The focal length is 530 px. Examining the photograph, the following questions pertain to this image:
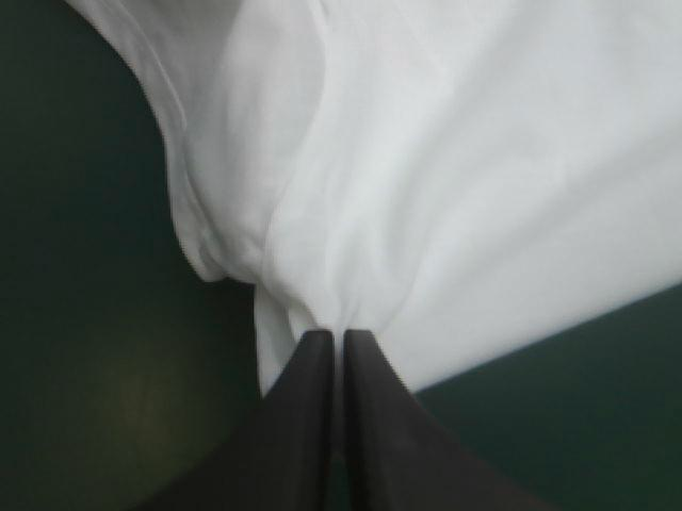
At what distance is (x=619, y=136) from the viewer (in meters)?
0.216

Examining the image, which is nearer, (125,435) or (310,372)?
(310,372)

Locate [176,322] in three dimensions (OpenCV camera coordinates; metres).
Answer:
(-0.069, 0.040, 0.226)

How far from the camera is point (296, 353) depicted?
0.102 metres

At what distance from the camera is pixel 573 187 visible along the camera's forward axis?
0.211 metres

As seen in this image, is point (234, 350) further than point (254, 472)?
Yes

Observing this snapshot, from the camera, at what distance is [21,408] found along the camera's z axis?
8.83 inches

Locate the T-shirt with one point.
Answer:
[426,192]

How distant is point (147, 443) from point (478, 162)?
179mm

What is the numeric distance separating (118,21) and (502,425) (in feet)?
0.759

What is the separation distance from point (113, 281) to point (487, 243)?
0.156 metres

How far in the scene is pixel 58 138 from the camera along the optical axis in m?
0.230

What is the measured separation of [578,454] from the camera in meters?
0.222

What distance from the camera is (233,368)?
0.225 meters

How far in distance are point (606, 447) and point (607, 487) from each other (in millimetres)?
16

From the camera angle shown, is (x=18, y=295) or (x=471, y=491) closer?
(x=471, y=491)

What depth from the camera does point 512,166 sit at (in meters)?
0.209

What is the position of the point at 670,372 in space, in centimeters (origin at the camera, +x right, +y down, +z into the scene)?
(14.0, 6.0, 22.4)
